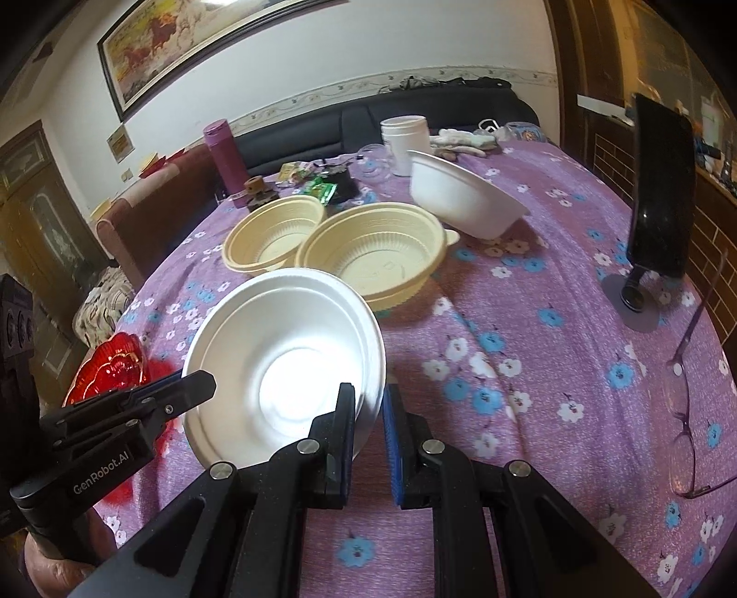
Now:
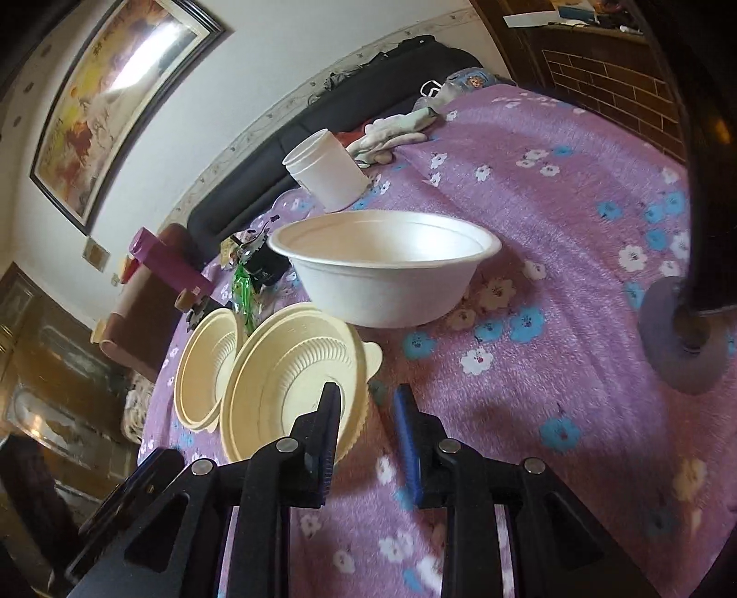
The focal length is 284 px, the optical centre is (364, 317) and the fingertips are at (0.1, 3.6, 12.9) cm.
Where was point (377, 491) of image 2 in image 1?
[429, 327]
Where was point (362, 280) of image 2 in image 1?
[467, 186]
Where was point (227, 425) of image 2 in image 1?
[301, 262]
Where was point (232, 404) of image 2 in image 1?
[308, 251]
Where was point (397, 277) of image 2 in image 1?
[488, 192]
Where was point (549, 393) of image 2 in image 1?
[544, 297]
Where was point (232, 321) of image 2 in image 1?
[313, 205]
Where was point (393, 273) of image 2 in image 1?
[489, 188]
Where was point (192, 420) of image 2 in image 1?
[240, 264]
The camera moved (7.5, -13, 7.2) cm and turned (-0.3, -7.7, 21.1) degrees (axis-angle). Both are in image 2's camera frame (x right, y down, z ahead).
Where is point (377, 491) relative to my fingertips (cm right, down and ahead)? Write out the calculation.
Same point in image 1: (429, 327)
Lens distortion: too large to triangulate
Depth ≈ 15.7 cm
Right of the camera ≈ 0.9 cm
Down from the camera ≈ 11.2 cm
From the fingertips = (right, down, depth) - fingertips = (0.9, 11.2, 15.7) - (0.1, 3.6, 12.9) = (0.8, 7.6, 2.8) cm
Between the fingers? no
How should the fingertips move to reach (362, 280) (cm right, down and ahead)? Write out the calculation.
Same point in image 1: (467, 186)
Lens distortion: too large to triangulate
Depth ≈ 13.6 cm
Right of the camera = (x - centre x) × depth / focal length = (362 - 364) × 13.6 / 284 = -0.1 cm
Down from the camera = (y - centre y) × depth / focal length = (280 - 317) × 13.6 / 284 = -1.8 cm
From the fingertips = (right, down, depth) - fingertips = (-0.1, -1.8, 13.6) - (0.1, 3.6, 12.9) = (-0.2, -5.4, 0.7) cm
Between the fingers? no
